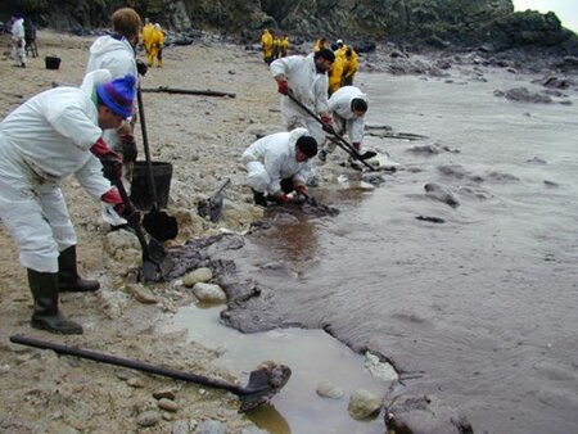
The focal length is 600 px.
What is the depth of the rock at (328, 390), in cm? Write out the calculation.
Endpoints: (315, 388), (343, 393)
Real span ≈ 16.4 cm
Apparent span = √((343 - 315)² + (393 - 388)²) = 28 px
Depth = focal length · real span / apparent span = 600 · 16.4 / 28 = 351.4 cm
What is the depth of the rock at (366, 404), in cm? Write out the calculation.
Endpoints: (348, 404), (382, 404)
Real span ≈ 18.9 cm
Apparent span = 382 - 348 = 34 px
Depth = focal length · real span / apparent span = 600 · 18.9 / 34 = 333.5 cm
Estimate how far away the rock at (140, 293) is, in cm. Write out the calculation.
Endpoints: (127, 284), (156, 303)
Real span ≈ 25.8 cm
Apparent span = √((156 - 127)² + (303 - 284)²) = 35 px
Depth = focal length · real span / apparent span = 600 · 25.8 / 35 = 442.3 cm
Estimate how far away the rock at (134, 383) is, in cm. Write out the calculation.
Endpoints: (126, 382), (144, 382)
Real span ≈ 10.1 cm
Apparent span = 144 - 126 = 18 px
Depth = focal length · real span / apparent span = 600 · 10.1 / 18 = 336.7 cm
